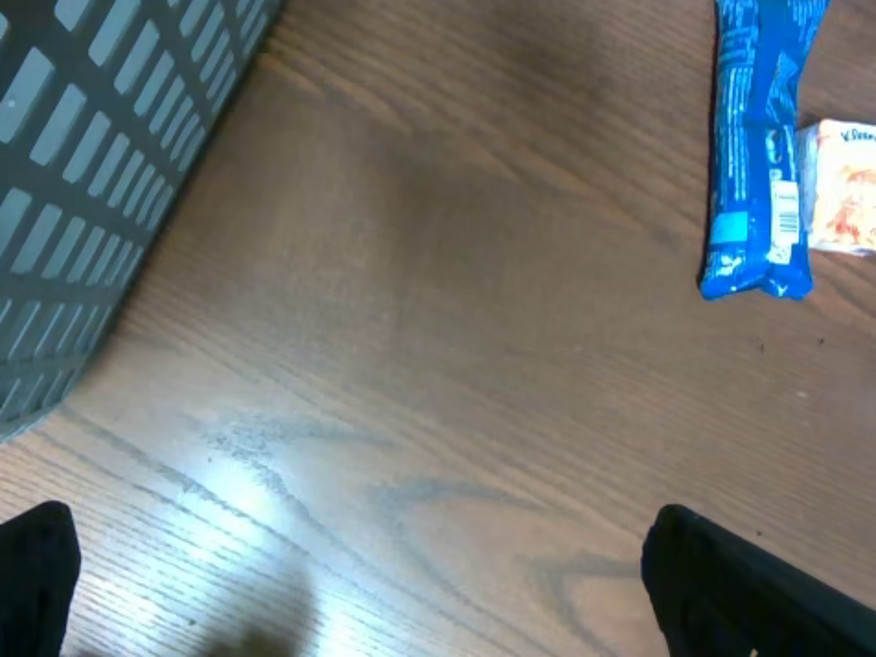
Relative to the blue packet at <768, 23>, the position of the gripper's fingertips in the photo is lower.
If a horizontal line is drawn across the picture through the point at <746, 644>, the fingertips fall above it.
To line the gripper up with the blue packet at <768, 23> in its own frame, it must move 8.0 centimetres up.
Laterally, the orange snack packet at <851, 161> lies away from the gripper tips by 29.3 centimetres to the right.
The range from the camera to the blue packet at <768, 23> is 35.7 centimetres.
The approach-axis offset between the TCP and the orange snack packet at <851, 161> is 28.9 centimetres.
